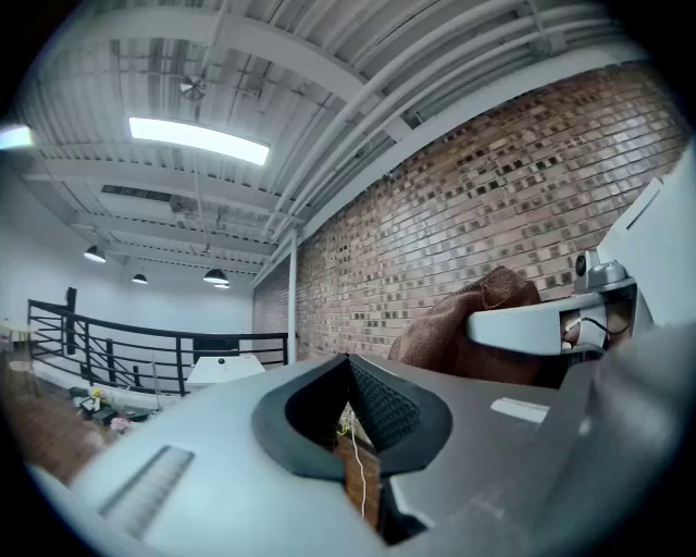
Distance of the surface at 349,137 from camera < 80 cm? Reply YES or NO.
NO.
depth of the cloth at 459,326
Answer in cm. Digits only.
12.0
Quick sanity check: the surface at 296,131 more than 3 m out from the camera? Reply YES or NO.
NO.
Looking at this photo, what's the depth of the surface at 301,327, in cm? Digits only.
220.5
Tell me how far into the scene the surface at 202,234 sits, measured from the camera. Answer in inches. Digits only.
114.9
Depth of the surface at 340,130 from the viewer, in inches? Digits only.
53.2
